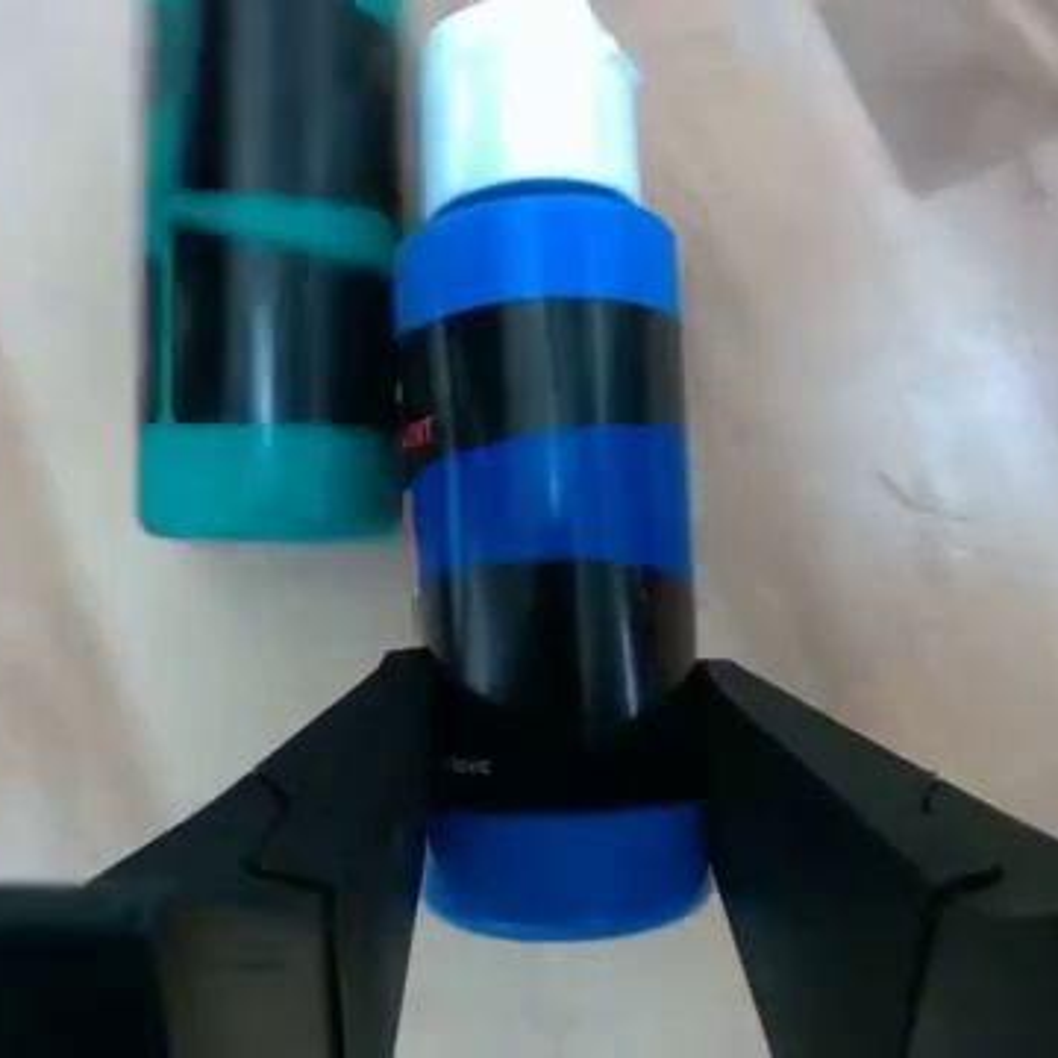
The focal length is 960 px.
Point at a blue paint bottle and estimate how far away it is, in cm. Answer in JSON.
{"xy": [536, 265], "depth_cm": 9.7}
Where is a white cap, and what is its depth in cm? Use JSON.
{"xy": [527, 74], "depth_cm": 10.3}
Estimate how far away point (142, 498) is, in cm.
11.4
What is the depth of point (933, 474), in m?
0.12
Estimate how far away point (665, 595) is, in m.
0.10
